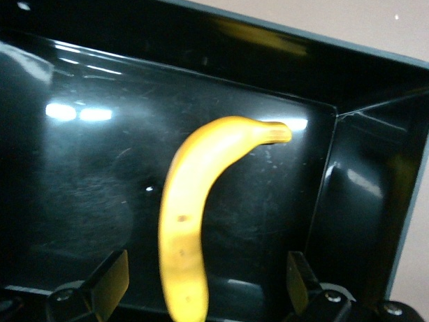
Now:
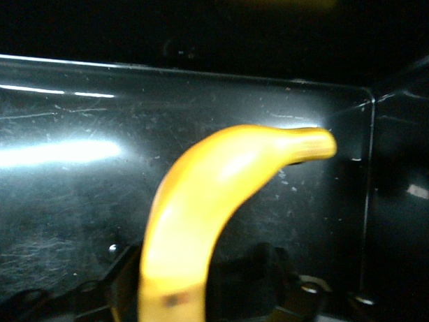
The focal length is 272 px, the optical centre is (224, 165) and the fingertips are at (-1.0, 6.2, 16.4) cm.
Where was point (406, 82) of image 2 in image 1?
[360, 106]
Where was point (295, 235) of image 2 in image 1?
[271, 197]
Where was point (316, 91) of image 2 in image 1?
[301, 103]
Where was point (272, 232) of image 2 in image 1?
[256, 193]
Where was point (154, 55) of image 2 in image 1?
[178, 59]
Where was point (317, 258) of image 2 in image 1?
[283, 214]
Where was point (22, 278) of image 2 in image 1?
[89, 199]
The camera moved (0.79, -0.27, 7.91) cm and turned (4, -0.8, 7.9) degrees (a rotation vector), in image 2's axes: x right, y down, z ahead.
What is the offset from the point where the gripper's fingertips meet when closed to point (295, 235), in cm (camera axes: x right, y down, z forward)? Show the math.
In image 1: (271, 197)
Lens distortion: small
With the camera's turn undone = (271, 197) rotated by (-4, 0.8, -7.9) degrees = (281, 209)
Parallax in y = 209 − 235 = -26 px
Pixels from centre = 209 − 165 = 44 px
Depth = (focal length × move down − pixels from centre × move ahead) / parallax = (272 × (-0.27) − 44 × 7.91) / (-26) = (-73.44 − 348.04) / (-26) = -421.48 / (-26) = 16.2 cm
Right of the camera = (x − centre x) × depth / focal length = (295 − 224) × 16.2 / 272 = 4.2 cm
Down from the camera = (y − centre y) × depth / focal length = (235 − 165) × 16.2 / 272 = 4.2 cm
From the fingertips = (right, down, depth) − fingertips = (4.2, 4.2, 16.2) − (-1.0, 6.2, 16.4) = (5.2, -2.0, -0.2) cm
Would the fingertips close on that exact spot? no
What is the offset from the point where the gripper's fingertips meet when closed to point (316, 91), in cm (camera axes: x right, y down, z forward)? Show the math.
In image 1: (301, 103)
Lens distortion: small
With the camera's turn undone = (301, 103) rotated by (-4, 0.8, -7.9) degrees = (296, 112)
Parallax in y = 112 − 91 = 21 px
Pixels from centre = 112 − 165 = -53 px
Depth = (focal length × move down − pixels from centre × move ahead) / parallax = (272 × (-0.27) − (-53) × 7.91) / 21 = (-73.44 − (-419.23)) / 21 = 345.79 / 21 = 16.5 cm
Right of the camera = (x − centre x) × depth / focal length = (316 − 224) × 16.5 / 272 = 5.6 cm
Down from the camera = (y − centre y) × depth / focal length = (91 − 165) × 16.5 / 272 = -4.5 cm
From the fingertips = (right, down, depth) − fingertips = (5.6, -4.5, 16.5) − (-1.0, 6.2, 16.4) = (6.6, -10.7, 0.1) cm
Would the fingertips close on that exact spot? no
